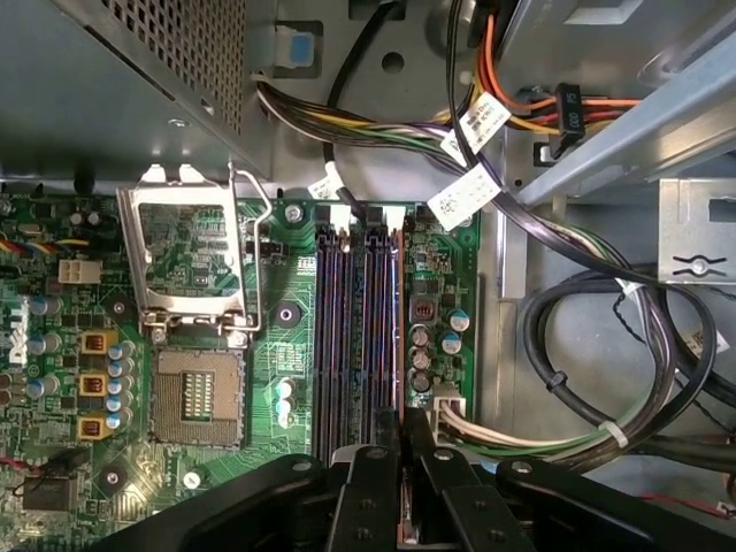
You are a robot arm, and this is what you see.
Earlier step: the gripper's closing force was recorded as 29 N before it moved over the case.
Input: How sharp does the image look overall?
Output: Slightly soft and grainy
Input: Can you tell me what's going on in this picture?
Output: A black gripper reaches into an open computer case, holding a thin board beside the memory slots on a green motherboard with bundled cables nearby.
Input: quick q: the spot at pixel x=97, y=370 under 500 millimeters from the cam?
Output: yes
Input: Does the motherboard @ x=69, y=346 lie beyond 110 millimeters of the camera?
Output: yes
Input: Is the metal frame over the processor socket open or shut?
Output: Open, flipped up
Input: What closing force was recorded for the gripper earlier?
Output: 29 N
